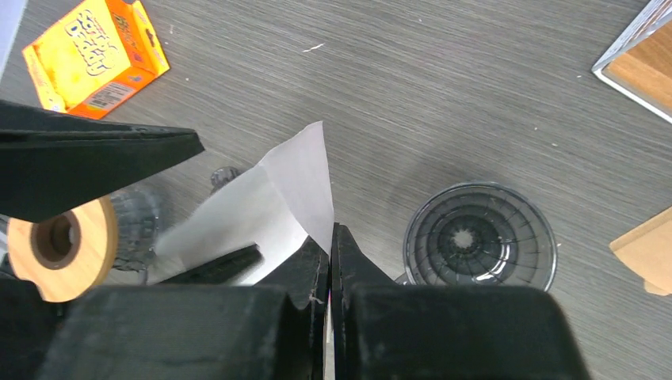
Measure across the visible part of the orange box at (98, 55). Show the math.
Real size: about 16.0 cm
Edge pixels: (39, 98), (148, 19)
Size in the image = sqrt((148 - 39)^2 + (98 - 19)^2) = 135 px
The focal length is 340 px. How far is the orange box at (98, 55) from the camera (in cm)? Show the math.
Depth = focal length * real size / size in the image = 340 * 16.0 / 135 = 40.3 cm
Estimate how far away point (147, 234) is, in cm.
37.3
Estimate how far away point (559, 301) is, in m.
0.307
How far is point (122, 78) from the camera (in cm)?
39.0
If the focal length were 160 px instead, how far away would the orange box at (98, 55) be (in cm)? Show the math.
Depth = focal length * real size / size in the image = 160 * 16.0 / 135 = 19.0 cm
